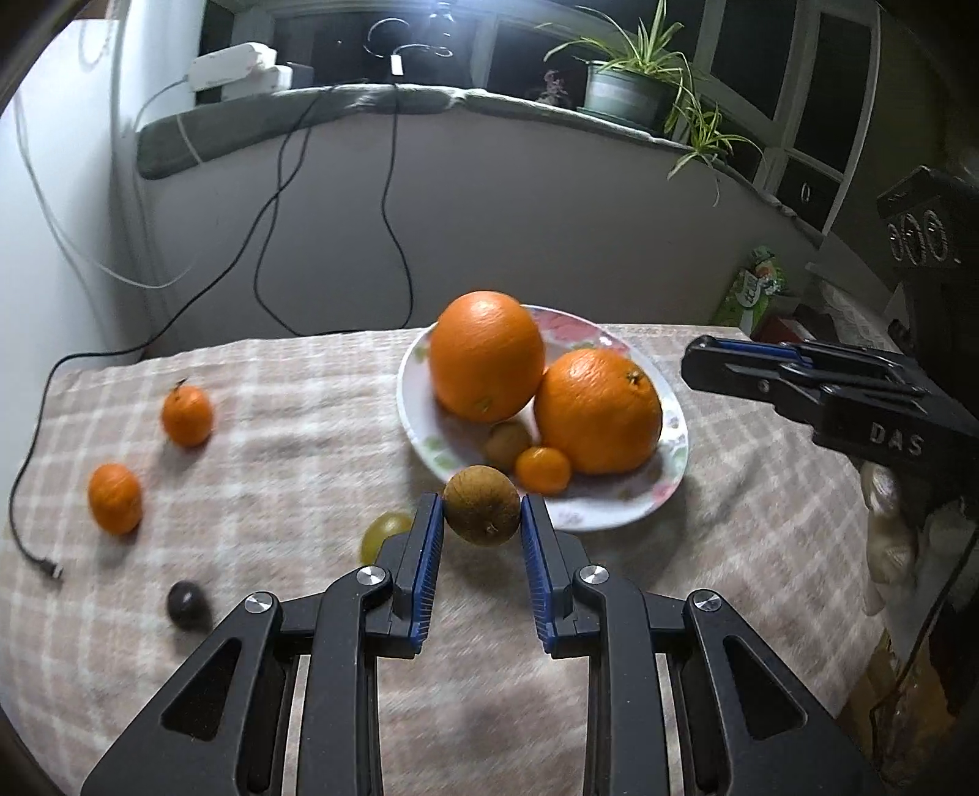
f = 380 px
Horizontally, relative to the green fruit seen at [382, 526], is the small dark round fruit seen at [188, 609] left or right in the picture?
left
The small dark round fruit seen at [188, 609] doesn't move. Which direction in the frame, up or down, does the plate seen at [446, 440] have to travel to reach it?
down
Which horizontal direction in the frame leads the small dark round fruit seen at [188, 609] to the small brown fruit seen at [481, 496]?
right
Based on the image, is the small brown fruit seen at [481, 496] more than 50 millimetres across? Reply YES or NO.
NO
If the robot picked up the plate seen at [446, 440], would it need to carry it left or right to reach the small dark round fruit seen at [188, 609]?
left
From the camera's viewpoint, does the plate seen at [446, 440] sit closer or farther than the small brown fruit seen at [481, 496]?
farther
Toward the small dark round fruit seen at [188, 609]: does the plate seen at [446, 440] go closer to the camera or farther from the camera?
closer
